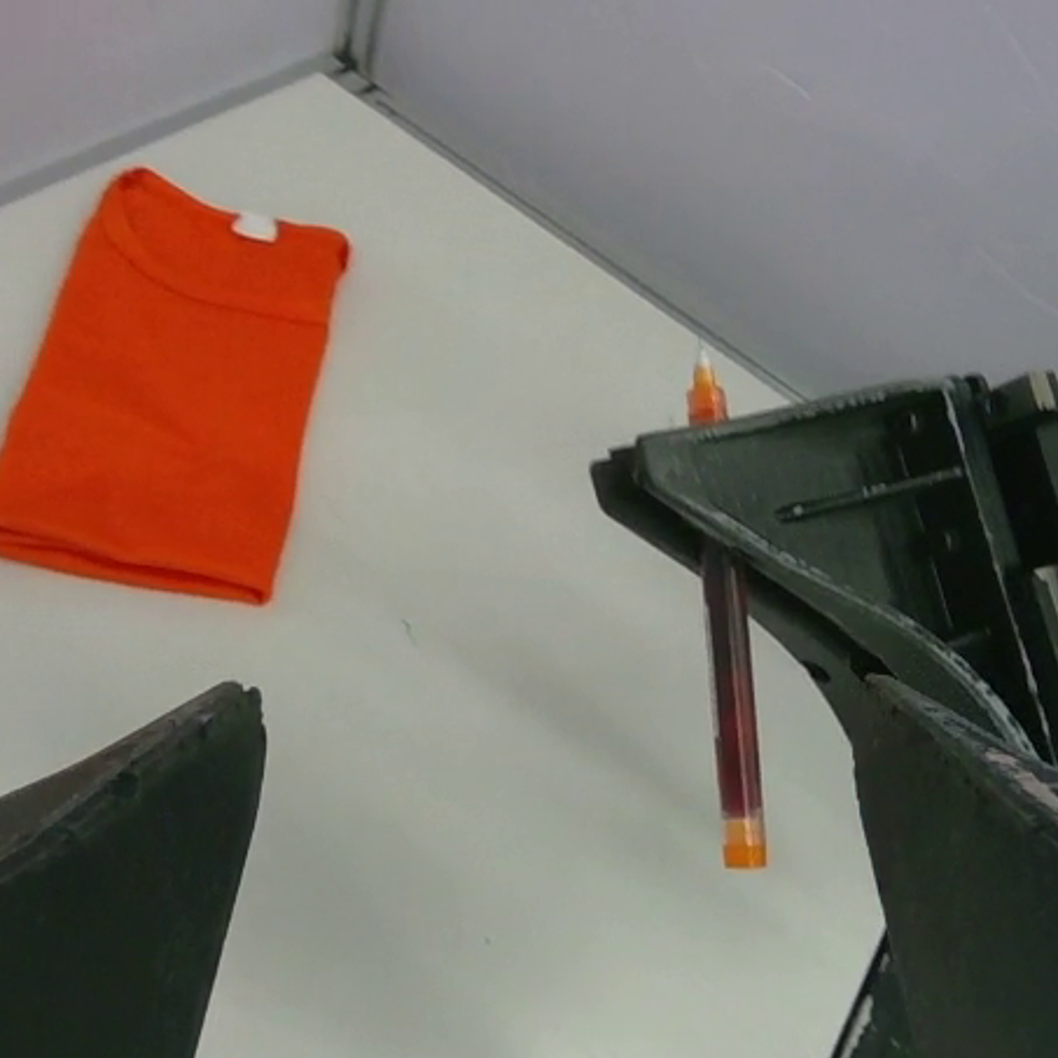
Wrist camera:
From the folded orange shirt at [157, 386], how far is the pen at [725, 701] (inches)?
18.5 in

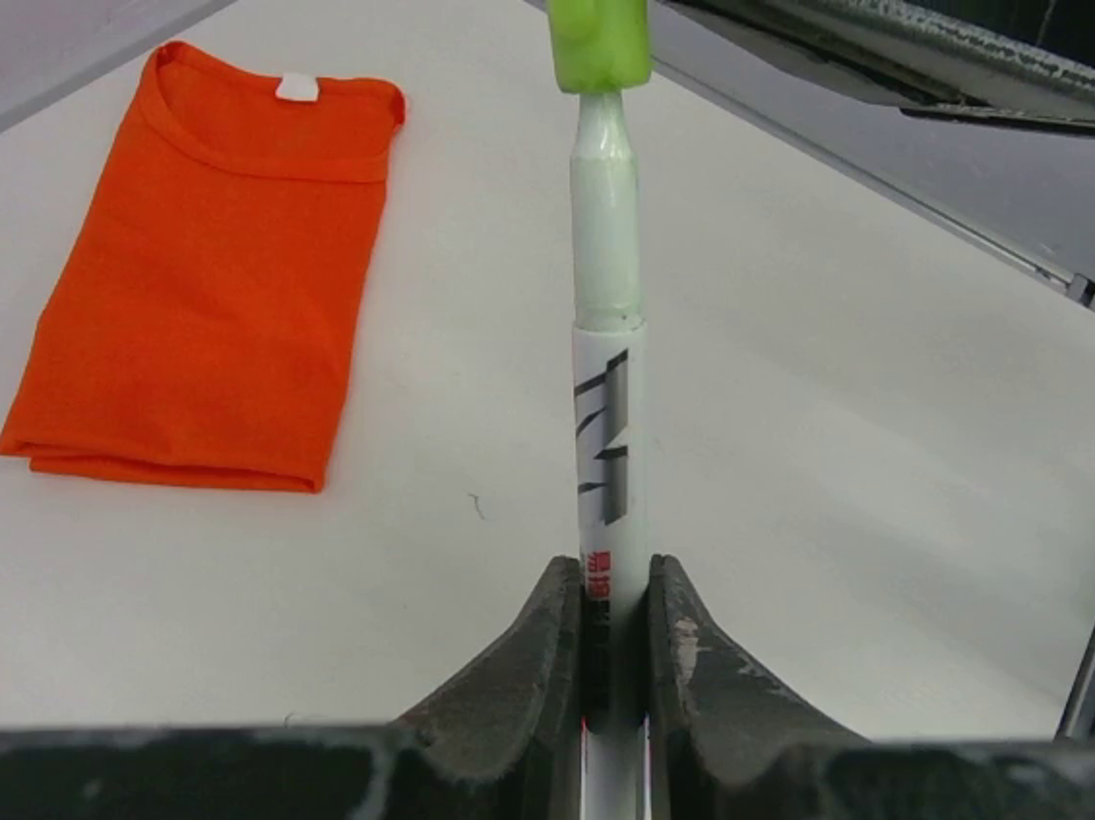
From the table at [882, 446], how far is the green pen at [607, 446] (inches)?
16.0 in

